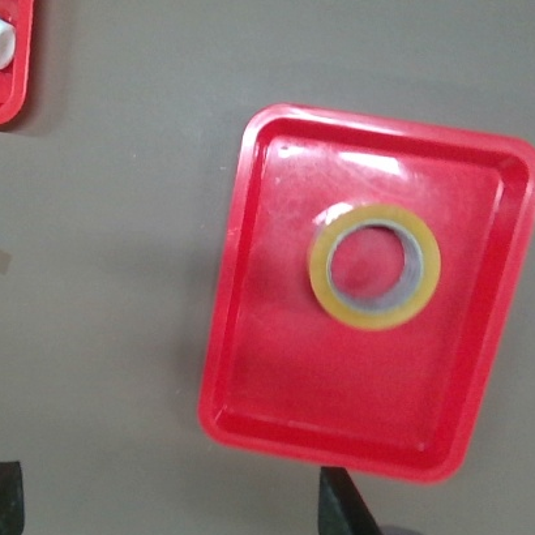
Aiming the tool tip at the tape @ <405, 299> without moving forward requires 0.19 m right and 0.02 m up.
The distance from the fingertips to the plain red tray @ <300, 384> is 0.37 m.
The along-axis distance from the fingertips to the tape @ <405, 299> works out to 0.30 m.
